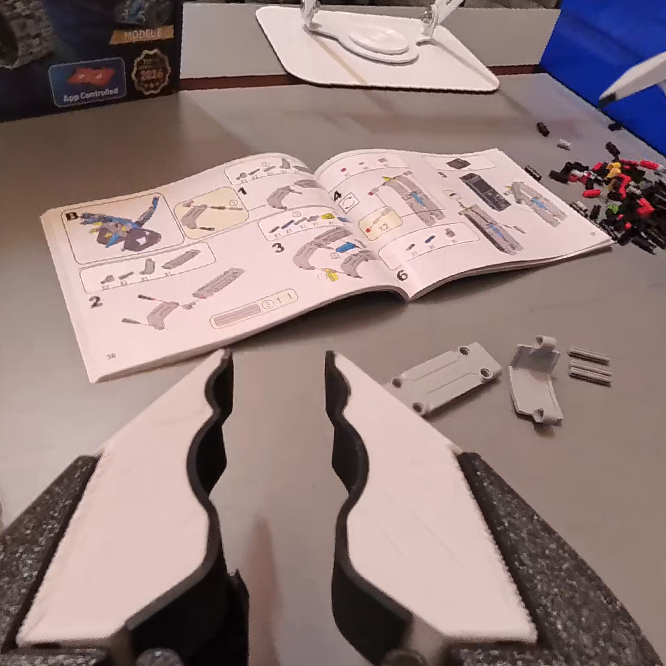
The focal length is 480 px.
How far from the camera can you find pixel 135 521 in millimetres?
72

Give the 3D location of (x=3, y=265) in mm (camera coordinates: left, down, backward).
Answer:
(174, -34, -241)

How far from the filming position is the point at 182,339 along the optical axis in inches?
9.03

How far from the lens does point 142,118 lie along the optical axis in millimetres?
363

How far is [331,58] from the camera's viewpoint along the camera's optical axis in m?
0.497

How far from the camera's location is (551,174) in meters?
0.436

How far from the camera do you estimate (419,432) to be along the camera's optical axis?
0.328ft

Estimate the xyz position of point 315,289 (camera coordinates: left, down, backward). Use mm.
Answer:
(11, -20, -256)

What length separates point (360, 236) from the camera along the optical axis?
309 millimetres

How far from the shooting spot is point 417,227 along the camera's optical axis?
0.321 meters

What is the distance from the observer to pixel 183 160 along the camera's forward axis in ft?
1.117

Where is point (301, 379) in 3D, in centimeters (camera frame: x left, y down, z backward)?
(1.7, 2.5, -23.6)

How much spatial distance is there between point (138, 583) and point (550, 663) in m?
0.056
